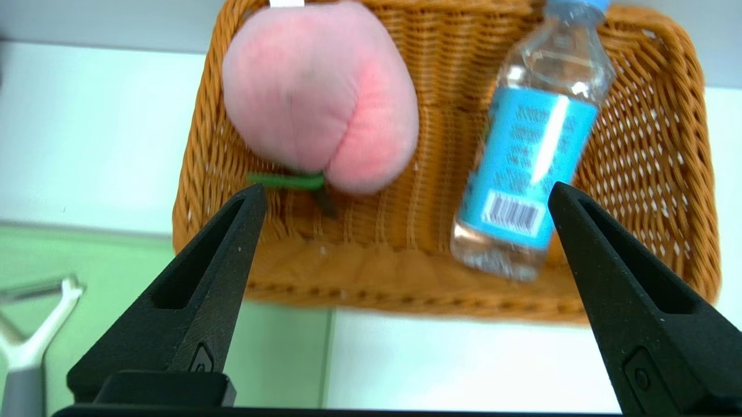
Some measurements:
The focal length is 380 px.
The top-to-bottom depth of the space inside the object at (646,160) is 0.08m.
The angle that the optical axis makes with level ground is 76 deg.
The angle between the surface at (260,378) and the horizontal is 0 deg.
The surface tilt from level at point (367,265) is 67 deg.
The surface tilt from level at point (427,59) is 73 deg.
